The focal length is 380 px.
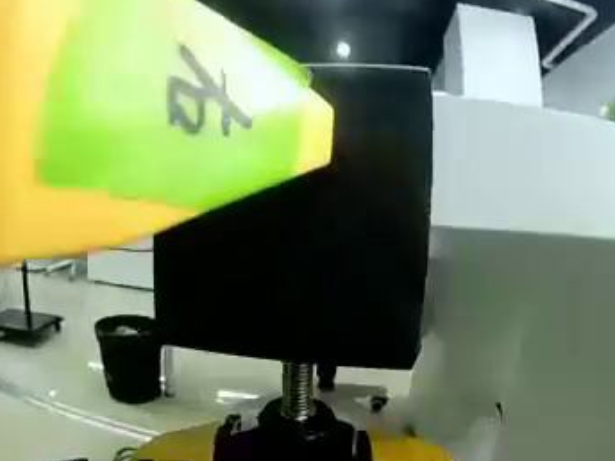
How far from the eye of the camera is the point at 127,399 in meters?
1.178

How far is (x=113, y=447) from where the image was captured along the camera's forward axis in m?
0.887

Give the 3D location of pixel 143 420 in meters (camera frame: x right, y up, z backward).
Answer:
(-0.550, -0.639, -1.068)

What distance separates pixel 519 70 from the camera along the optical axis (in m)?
2.669

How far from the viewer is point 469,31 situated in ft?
8.880

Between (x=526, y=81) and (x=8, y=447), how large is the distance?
12.849 feet

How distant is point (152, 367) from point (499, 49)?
3368 millimetres

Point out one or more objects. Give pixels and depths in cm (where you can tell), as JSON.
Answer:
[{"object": "black clamp fixture", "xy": [308, 245]}, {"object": "white desk", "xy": [603, 174]}, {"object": "bin", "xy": [129, 356], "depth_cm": 117.2}, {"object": "black knob", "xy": [299, 456]}]

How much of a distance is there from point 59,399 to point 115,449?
1.301 ft

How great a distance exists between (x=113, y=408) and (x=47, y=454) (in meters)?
0.354

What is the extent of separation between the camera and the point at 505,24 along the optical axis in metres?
2.656

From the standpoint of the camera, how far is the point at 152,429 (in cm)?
103.1

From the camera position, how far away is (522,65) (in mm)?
2661

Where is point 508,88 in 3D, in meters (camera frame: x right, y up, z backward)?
(1.692, 1.208, -2.693)

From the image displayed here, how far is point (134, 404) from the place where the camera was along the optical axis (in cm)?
116.5
